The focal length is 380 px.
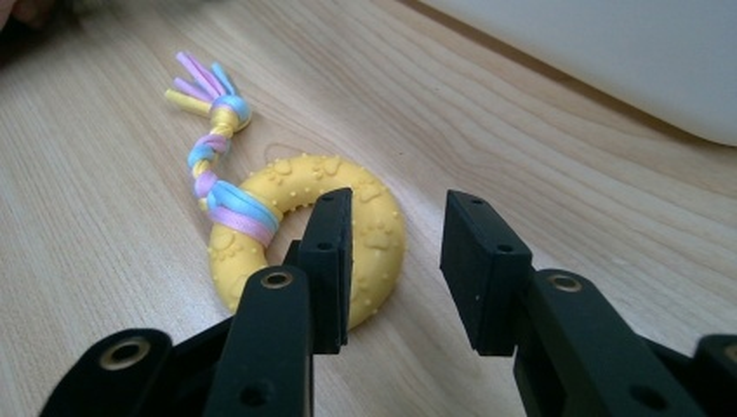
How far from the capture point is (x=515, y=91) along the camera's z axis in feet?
0.558

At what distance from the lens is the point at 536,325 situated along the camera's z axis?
0.204 ft

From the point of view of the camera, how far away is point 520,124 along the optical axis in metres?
0.162

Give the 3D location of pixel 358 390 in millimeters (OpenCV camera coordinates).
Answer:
(-3, 58, 121)

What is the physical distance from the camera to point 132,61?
8.26 inches

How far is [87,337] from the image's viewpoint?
0.456ft

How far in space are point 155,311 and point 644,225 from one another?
183 mm

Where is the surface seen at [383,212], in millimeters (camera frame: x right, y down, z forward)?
(5, 2, 127)

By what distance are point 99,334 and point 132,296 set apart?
17mm

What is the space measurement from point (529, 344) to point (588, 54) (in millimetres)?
129

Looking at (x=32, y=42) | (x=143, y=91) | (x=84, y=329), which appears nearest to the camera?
(x=84, y=329)

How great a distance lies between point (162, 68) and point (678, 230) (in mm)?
248

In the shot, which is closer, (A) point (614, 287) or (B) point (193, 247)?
(A) point (614, 287)

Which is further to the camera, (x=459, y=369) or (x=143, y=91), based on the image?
(x=143, y=91)

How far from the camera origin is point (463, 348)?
0.123m

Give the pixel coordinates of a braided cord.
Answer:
(205, 153)

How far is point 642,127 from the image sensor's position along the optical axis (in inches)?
6.07

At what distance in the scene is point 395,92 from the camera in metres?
0.178
